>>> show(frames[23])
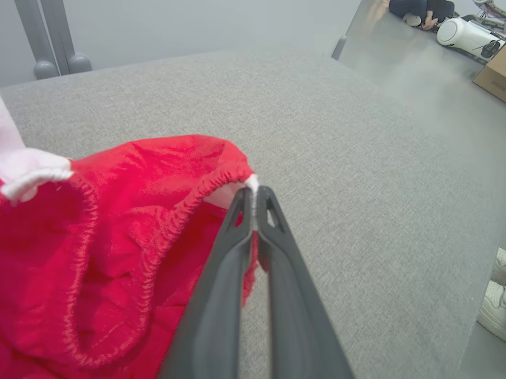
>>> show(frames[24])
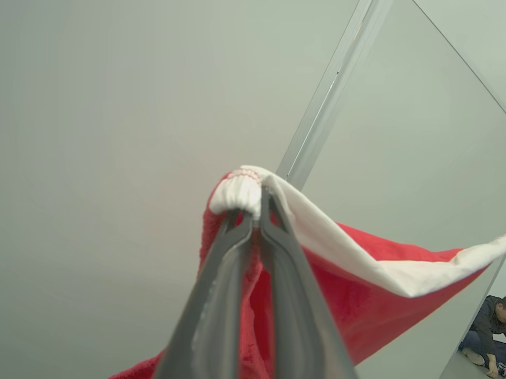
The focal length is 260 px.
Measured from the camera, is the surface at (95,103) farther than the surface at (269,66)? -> No.
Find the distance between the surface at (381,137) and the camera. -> About 25.8 in.
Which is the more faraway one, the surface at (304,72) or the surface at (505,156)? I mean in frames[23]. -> The surface at (505,156).
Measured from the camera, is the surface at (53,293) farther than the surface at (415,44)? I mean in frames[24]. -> No.
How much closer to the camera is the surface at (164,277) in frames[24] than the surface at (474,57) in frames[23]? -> 78.0 in.
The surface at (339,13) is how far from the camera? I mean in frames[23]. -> About 36.0 in.
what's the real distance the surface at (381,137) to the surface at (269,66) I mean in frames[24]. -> About 14.1 in.
